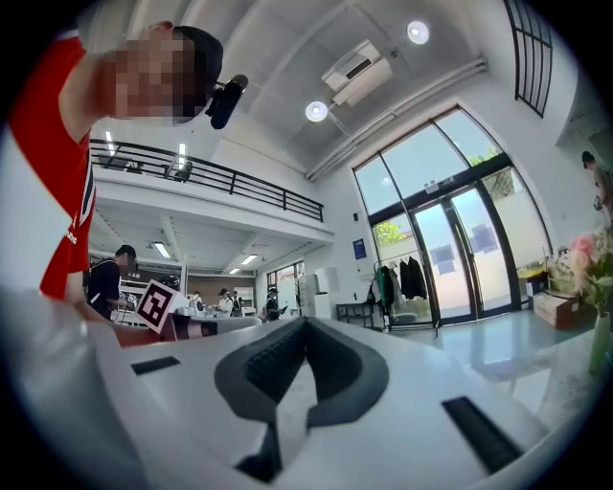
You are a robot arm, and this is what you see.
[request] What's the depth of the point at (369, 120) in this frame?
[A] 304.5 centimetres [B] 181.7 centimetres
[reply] [A]
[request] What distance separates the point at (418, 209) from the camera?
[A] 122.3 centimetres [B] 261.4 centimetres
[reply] [B]
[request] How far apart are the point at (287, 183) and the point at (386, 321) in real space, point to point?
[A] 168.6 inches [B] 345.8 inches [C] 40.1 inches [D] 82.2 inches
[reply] [A]
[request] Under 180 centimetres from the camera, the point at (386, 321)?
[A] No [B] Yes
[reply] [A]
